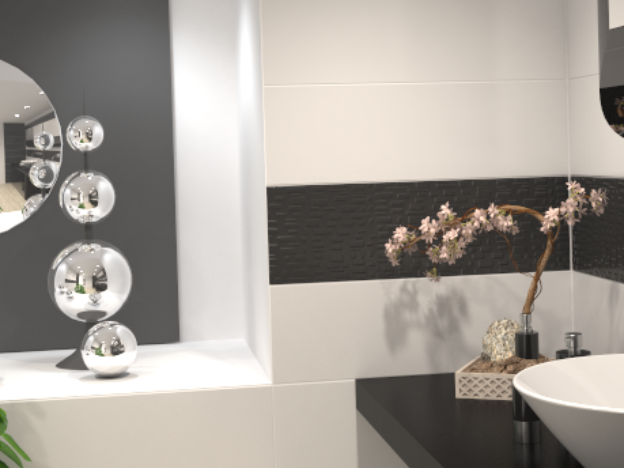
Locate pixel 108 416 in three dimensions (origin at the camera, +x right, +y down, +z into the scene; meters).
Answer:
(-0.56, 0.50, 3.36)

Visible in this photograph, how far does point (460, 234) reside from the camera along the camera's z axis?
137 inches

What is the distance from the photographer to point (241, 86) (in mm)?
3986

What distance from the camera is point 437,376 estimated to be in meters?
3.45

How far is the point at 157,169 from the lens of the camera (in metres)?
4.15

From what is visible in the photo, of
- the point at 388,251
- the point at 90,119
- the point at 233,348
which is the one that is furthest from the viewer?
the point at 233,348

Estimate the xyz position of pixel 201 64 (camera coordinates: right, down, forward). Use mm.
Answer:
(-382, -588, 4172)

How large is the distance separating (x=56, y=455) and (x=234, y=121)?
4.53ft

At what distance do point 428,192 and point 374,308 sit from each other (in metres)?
0.37

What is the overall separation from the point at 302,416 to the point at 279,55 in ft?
3.36

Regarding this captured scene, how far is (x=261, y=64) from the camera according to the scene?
3362 millimetres

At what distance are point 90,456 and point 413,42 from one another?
1464mm

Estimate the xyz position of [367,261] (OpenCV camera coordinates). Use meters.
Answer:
(0.16, 0.08, 3.44)

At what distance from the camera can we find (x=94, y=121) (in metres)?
3.77

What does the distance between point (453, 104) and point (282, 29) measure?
54 cm

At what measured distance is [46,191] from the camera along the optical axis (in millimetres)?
4089

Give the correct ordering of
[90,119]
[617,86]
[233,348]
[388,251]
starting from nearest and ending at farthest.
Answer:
[617,86] → [388,251] → [90,119] → [233,348]

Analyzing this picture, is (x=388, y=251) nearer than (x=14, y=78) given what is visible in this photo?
Yes

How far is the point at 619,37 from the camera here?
2.48m

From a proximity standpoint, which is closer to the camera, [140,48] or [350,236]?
[350,236]

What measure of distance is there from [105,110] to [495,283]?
1.49 meters

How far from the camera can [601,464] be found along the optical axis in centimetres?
212
